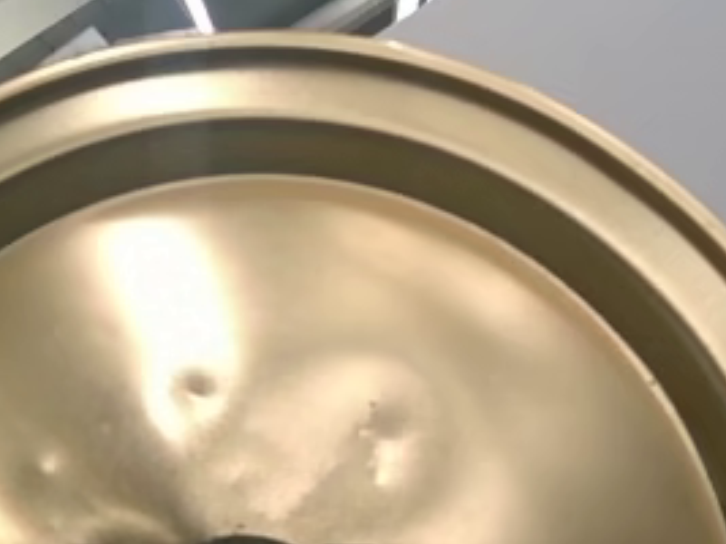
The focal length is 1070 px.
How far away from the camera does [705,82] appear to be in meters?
0.452

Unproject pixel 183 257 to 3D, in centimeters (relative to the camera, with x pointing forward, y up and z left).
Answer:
(14.6, 0.2, 2.5)

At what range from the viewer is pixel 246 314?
14.5 centimetres

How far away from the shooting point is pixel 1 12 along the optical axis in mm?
2863

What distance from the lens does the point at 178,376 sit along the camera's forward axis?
14.3cm

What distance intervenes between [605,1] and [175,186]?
36.5 centimetres

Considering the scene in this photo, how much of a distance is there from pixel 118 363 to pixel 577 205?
0.214 feet

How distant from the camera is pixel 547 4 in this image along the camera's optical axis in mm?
479

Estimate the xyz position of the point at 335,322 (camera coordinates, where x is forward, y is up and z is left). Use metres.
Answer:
(0.145, -0.007, 0.004)

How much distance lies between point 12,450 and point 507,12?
0.383 m

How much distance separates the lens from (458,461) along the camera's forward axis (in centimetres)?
14.2

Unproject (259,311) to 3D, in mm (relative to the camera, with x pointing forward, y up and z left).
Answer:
(145, -5, 14)

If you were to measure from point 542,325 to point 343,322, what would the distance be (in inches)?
1.07

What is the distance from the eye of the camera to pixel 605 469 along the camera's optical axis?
0.142 m

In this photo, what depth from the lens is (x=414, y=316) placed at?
0.479 feet

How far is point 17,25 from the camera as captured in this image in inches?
116.95
